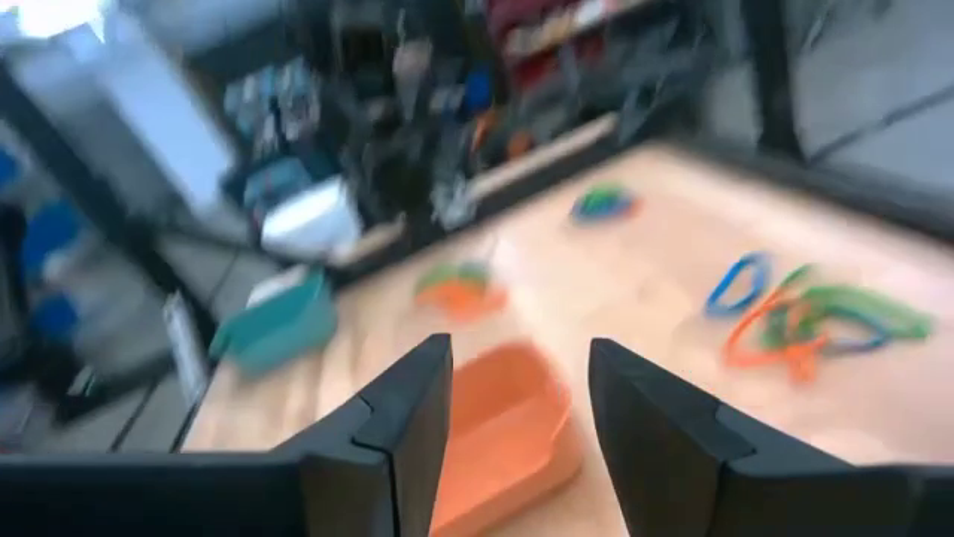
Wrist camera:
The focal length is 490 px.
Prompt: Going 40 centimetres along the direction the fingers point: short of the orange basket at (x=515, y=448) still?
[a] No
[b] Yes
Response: [a] No

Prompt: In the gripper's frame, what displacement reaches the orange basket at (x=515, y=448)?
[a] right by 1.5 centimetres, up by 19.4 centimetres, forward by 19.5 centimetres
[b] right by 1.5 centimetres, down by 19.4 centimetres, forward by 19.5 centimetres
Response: [b] right by 1.5 centimetres, down by 19.4 centimetres, forward by 19.5 centimetres

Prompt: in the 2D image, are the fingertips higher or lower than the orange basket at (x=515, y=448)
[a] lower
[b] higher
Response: [b] higher

